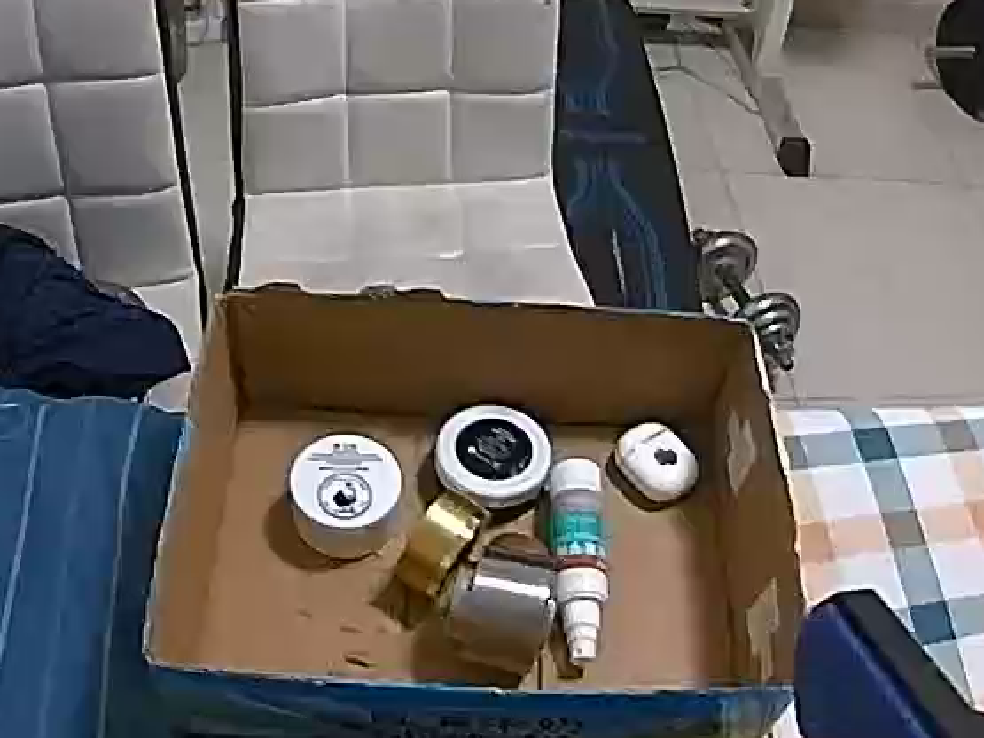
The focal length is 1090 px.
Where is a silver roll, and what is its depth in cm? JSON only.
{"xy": [495, 612], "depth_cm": 57.4}
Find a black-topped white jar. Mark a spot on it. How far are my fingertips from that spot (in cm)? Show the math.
Where the fingertips would meet: pixel (344, 560), depth ≈ 13.1 cm
Black-topped white jar: pixel (495, 453), depth ≈ 69.1 cm
Forward = object depth - fingertip depth = 69.1 - 13.1 = 56.0 cm
Right of the fingertips ≈ 9.6 cm
Down from the fingertips ≈ 7.9 cm
Total distance = sqrt(forward^2 + right^2 + down^2) = sqrt(56.0^2 + 9.6^2 + 7.9^2) = 57.4 cm
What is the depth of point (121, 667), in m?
0.607
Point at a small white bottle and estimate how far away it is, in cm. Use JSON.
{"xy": [580, 552], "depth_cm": 63.1}
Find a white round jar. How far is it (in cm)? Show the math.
Location: (344, 490)
Edges: (345, 433), (345, 557)
Apparent size = 557 - 433 = 124 px
Actual size ≈ 7.8 cm
Distance = focal length * actual size / apparent size = 1090 * 7.8 / 124 = 68.6 cm
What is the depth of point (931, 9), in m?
2.446
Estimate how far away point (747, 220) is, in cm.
197.6
